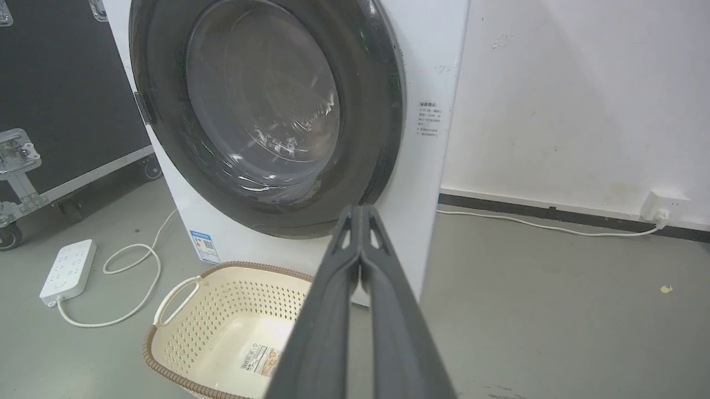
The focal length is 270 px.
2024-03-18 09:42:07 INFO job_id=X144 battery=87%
**Question:** Which is at a greater distance from the camera, the black wheeled case located at (55, 111) or the door located at (265, 111)? Answer in JSON.
**Answer:** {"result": "black wheeled case"}

**Question:** Find the real distance, not the image one, between the black wheeled case located at (55, 111) and the surface at (167, 169). Report lengths in inches. Round it. Answer in JSON.
**Answer:** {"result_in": 25}

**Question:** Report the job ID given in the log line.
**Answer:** X144

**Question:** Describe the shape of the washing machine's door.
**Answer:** The washing machine's door is round.

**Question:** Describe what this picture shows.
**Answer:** A gripper points toward a white front-loading washing machine, with a cream laundry basket and a white power strip on the grey floor and a black wheeled case at the left.

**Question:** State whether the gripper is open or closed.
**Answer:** The gripper looks closed, with its finger tips close together.

